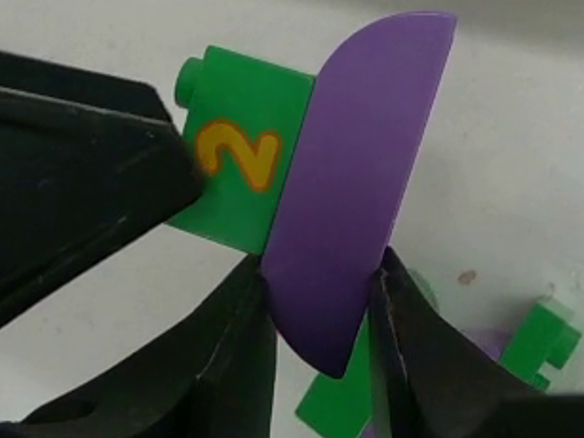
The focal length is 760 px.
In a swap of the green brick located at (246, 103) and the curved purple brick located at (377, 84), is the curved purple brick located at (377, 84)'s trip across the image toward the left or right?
Left.
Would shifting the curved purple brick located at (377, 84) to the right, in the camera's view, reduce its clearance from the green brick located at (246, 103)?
No.
